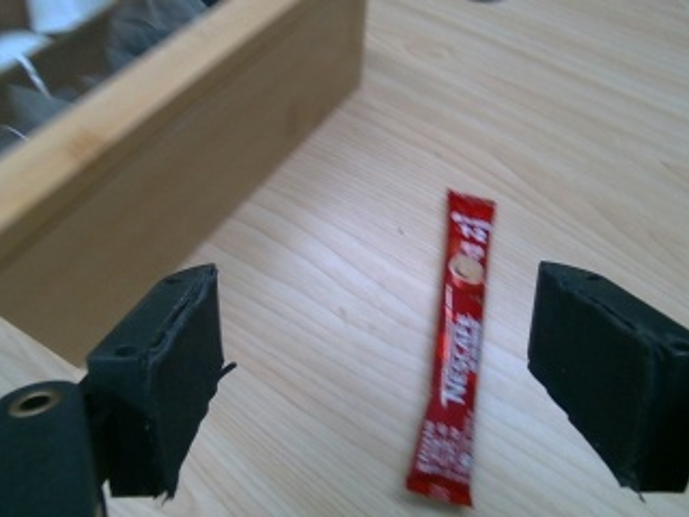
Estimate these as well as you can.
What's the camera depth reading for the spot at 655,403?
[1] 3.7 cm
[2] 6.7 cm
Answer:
2
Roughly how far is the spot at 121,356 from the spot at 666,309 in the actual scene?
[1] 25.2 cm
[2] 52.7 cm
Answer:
1
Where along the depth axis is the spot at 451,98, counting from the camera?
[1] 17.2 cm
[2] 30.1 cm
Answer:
2
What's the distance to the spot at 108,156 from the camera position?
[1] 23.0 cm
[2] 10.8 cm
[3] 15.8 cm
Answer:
3
